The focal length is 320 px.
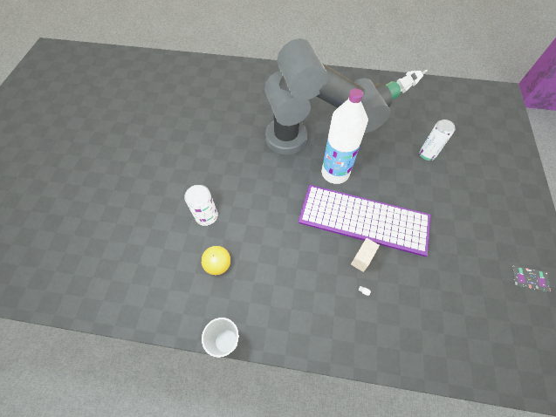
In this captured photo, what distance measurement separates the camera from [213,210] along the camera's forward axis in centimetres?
86.9

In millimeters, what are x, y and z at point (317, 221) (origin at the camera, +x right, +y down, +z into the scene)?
(111, 36, 892)

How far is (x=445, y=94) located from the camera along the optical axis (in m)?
1.148

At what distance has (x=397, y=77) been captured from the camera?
1194mm

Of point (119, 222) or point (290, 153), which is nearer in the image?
point (119, 222)

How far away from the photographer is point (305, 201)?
0.927 m

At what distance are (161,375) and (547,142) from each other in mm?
2564

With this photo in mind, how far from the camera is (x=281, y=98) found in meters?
0.844

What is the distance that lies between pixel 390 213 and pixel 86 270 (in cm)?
85.0

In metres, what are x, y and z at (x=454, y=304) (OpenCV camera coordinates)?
(0.445, 0.241, 0.798)

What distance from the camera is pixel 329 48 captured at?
2.448 m

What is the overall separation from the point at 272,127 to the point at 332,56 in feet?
5.552

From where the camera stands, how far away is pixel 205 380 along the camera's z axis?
1.383m

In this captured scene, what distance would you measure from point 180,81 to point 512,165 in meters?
1.179

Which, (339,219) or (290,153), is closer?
(339,219)

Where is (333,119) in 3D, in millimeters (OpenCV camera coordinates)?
(138, -221, 781)

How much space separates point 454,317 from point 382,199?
0.361 meters

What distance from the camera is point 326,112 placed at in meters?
1.113

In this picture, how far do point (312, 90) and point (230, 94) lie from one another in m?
0.435

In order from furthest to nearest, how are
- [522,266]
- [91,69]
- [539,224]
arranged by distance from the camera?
1. [91,69]
2. [539,224]
3. [522,266]

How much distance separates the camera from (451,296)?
807 mm

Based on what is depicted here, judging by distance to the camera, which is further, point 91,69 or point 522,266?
point 91,69

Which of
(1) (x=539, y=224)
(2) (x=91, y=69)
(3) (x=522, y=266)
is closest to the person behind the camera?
(3) (x=522, y=266)
